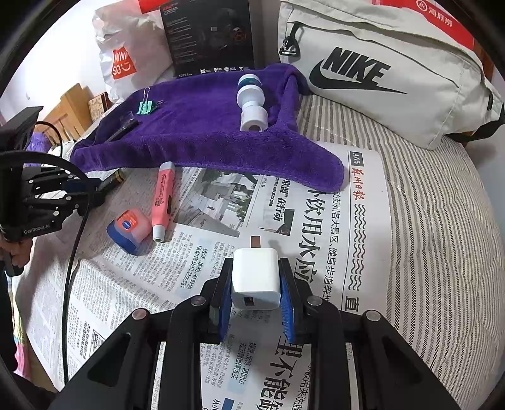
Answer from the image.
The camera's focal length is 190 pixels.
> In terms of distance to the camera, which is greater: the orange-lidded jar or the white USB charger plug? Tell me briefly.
The orange-lidded jar.
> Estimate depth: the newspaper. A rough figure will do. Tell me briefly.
The newspaper sits about 14 centimetres away.
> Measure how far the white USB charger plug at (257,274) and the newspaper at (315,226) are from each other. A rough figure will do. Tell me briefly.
About 6 centimetres, straight-line.
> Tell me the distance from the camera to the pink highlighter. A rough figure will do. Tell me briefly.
The pink highlighter sits about 15 centimetres away.
